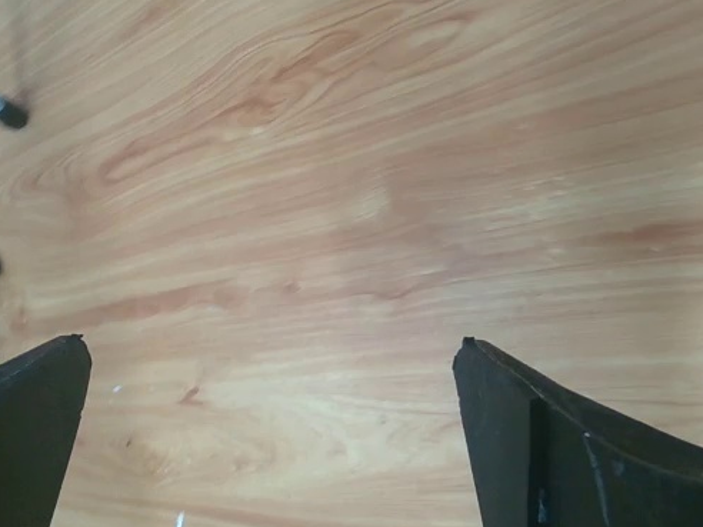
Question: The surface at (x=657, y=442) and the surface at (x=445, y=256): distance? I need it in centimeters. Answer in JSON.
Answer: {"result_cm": 20.3}

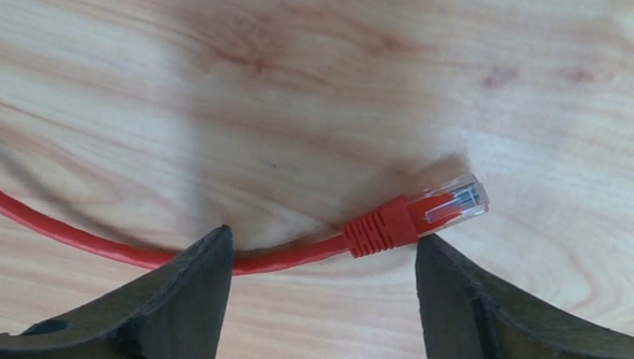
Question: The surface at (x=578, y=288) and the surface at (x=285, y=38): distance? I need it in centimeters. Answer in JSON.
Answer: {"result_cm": 12.8}

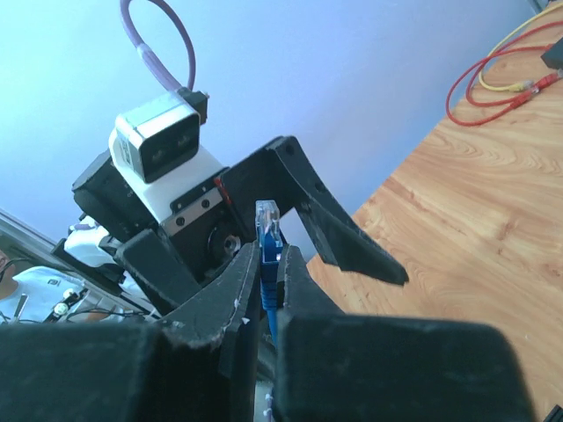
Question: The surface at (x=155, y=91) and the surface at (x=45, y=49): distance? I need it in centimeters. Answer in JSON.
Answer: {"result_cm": 17.7}

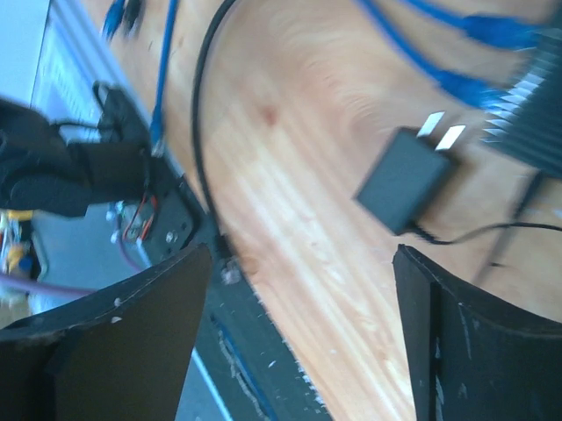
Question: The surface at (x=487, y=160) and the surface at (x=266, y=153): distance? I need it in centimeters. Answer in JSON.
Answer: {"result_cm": 15.9}

